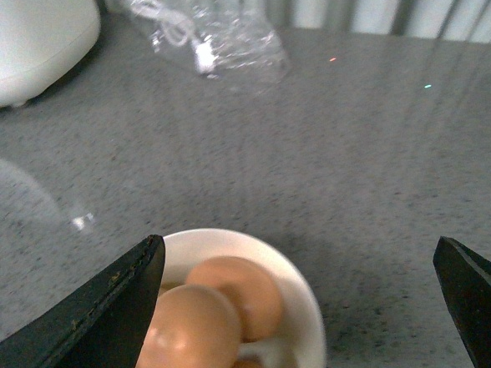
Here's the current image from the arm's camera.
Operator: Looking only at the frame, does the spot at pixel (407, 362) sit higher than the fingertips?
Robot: no
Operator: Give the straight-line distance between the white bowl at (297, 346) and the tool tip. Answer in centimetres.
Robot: 9 cm
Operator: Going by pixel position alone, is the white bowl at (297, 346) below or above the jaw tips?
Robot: below
